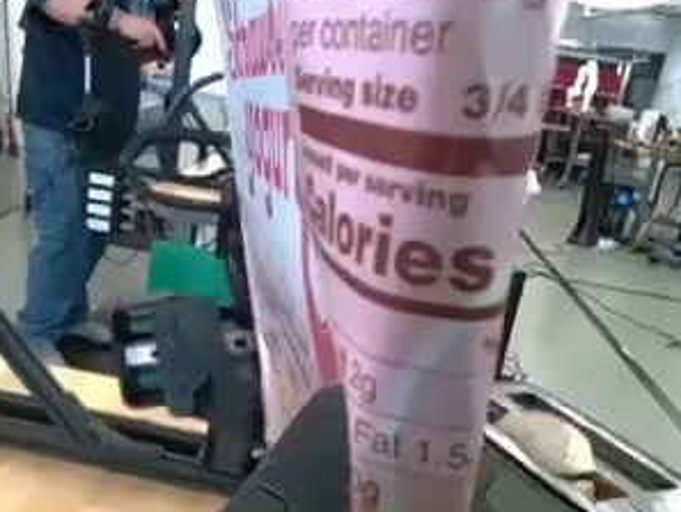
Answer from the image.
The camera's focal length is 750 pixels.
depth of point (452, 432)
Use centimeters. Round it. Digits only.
6
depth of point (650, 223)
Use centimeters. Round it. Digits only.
562
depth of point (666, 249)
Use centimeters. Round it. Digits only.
563
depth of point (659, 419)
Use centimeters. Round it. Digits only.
320
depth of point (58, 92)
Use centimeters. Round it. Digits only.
229
